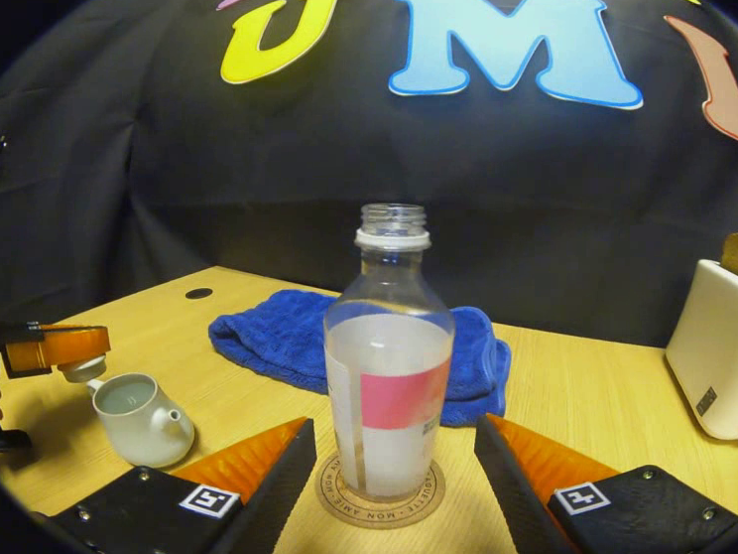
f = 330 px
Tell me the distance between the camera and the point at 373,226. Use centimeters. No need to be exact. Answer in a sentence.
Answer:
The z-distance from the camera to the point at 373,226 is 11 cm.
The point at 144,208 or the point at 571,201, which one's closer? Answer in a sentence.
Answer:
Of the point at 144,208 and the point at 571,201, the one nearer the lens is the point at 571,201.
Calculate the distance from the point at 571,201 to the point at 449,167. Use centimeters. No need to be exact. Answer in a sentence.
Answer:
As the crow flies, the point at 571,201 to the point at 449,167 is 17 cm.
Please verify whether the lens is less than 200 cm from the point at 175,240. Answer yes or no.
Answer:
Yes
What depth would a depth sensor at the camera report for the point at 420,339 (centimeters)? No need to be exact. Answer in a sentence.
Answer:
In camera coordinates, the point at 420,339 has a depth of 11 cm.
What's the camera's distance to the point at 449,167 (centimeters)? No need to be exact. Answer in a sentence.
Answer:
The z-distance from the camera to the point at 449,167 is 39 cm.
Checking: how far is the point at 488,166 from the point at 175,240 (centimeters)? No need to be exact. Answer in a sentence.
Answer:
The estimated distance from the point at 175,240 to the point at 488,166 is 79 cm.
